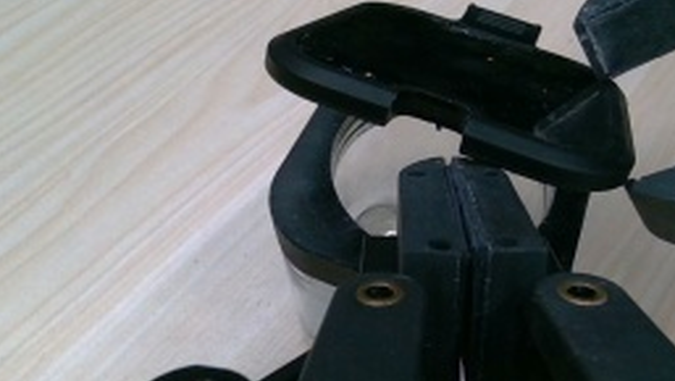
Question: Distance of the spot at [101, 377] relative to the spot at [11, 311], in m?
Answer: I'd say 0.043 metres.

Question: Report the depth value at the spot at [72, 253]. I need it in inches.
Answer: Estimated at 8.9 inches.

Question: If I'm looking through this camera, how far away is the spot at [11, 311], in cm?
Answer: It's 21.5 centimetres away.

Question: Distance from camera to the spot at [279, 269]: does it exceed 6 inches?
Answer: yes

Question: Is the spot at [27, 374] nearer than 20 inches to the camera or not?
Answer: yes

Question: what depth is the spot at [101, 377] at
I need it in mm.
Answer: Roughly 200 millimetres from the viewpoint.

